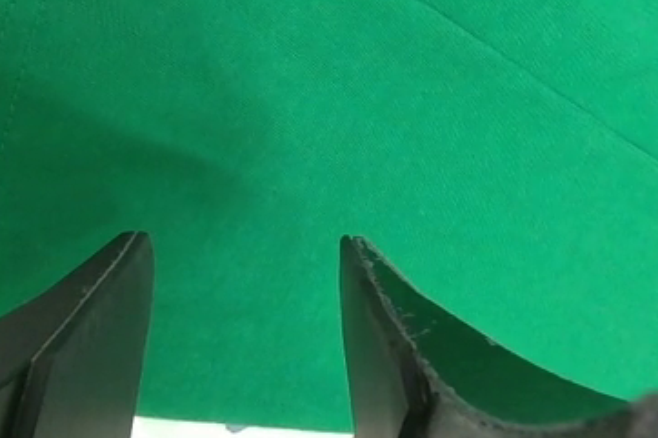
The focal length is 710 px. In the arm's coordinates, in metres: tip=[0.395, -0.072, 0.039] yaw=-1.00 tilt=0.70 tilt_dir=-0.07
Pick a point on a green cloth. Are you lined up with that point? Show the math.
Green cloth: at (417, 17)
Going straight down, the gripper lands at: (198, 204)
Offset right in the picture ≈ 0.063 m
Offset up in the picture ≈ 0.041 m
Picture right, in the arm's axes = (cos(yaw), sin(yaw)) = (cos(-1.00), sin(-1.00)) = (0.540, -0.841)
Picture up, in the arm's axes = (-sin(yaw), cos(yaw)) = (0.841, 0.540)
Move = offset right × picture right + offset up × picture up = 0.063 × (0.540, -0.841) + 0.041 × (0.841, 0.540) = (0.069, -0.031) m
Goal = tip + move = (0.395, -0.072) + (0.069, -0.031) = (0.464, -0.103) m
Length of the move = √(0.069² + (-0.031)²) = 0.076 m
Lined up (within 0.02 m)? 0.076 ≥ 0.02, so no
